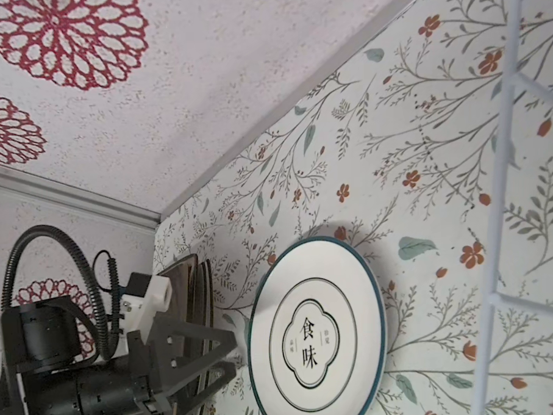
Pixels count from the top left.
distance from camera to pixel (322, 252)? Roughly 41.3 centimetres from the viewpoint.
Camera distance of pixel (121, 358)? 36.6 centimetres, roughly.
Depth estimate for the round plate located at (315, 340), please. Around 38.9 centimetres.
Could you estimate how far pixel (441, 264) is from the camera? Somewhere near 31.5 centimetres.
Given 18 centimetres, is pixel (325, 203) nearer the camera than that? nope
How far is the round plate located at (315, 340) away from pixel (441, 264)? Close to 13.6 centimetres.
